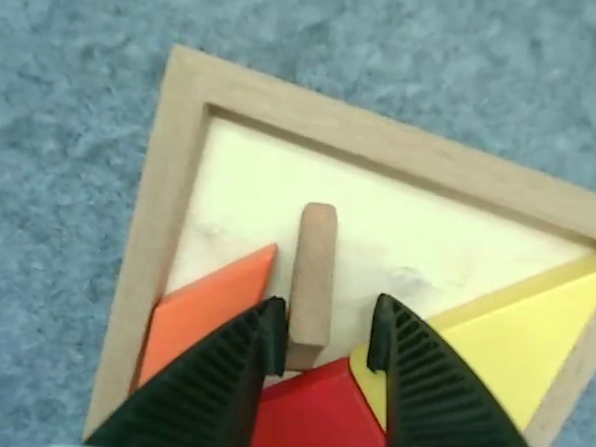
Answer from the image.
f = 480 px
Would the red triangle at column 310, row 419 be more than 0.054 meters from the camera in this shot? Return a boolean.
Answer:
True
